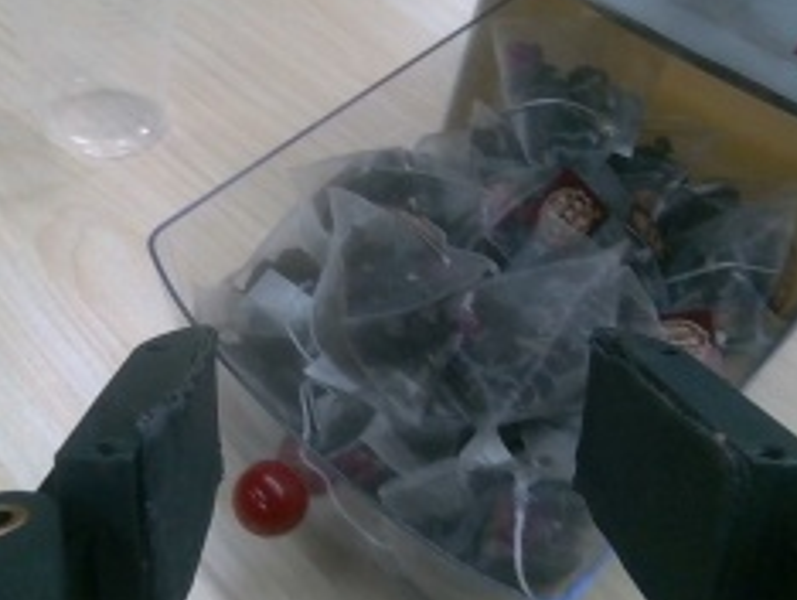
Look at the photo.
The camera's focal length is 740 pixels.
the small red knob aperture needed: 1.5 cm
